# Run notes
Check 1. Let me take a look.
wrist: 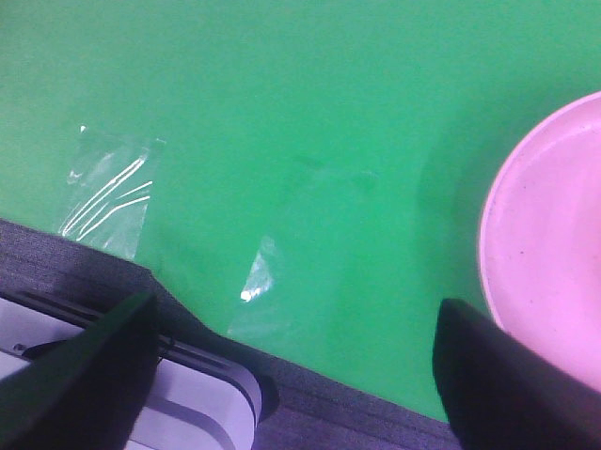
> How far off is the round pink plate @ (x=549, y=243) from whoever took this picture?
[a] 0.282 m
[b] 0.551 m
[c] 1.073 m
[a] 0.282 m
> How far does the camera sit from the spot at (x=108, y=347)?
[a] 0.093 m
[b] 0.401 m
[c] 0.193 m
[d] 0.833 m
[a] 0.093 m
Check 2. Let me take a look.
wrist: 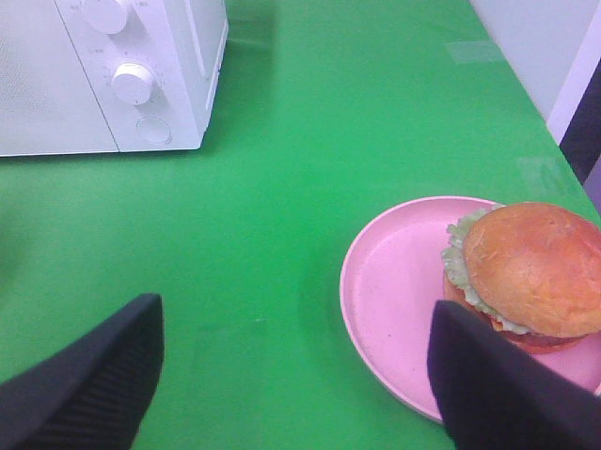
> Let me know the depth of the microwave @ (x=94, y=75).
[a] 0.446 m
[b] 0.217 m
[a] 0.446 m
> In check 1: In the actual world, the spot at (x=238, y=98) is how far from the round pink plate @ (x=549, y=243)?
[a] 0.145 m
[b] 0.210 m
[b] 0.210 m
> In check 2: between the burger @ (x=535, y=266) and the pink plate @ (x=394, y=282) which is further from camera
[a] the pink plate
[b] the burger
[a] the pink plate
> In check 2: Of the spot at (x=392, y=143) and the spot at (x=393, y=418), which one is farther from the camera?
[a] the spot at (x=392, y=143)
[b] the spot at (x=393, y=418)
[a] the spot at (x=392, y=143)
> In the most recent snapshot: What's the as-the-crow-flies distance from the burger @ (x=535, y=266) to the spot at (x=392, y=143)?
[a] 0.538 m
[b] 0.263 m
[b] 0.263 m
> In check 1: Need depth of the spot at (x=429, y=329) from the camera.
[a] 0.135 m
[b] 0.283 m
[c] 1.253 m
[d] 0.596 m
[b] 0.283 m
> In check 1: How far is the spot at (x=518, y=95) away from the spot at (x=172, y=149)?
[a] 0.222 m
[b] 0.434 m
[a] 0.222 m
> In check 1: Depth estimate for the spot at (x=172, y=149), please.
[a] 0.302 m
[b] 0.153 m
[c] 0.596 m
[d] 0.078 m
[a] 0.302 m
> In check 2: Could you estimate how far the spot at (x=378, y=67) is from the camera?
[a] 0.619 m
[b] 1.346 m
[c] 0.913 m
[a] 0.619 m
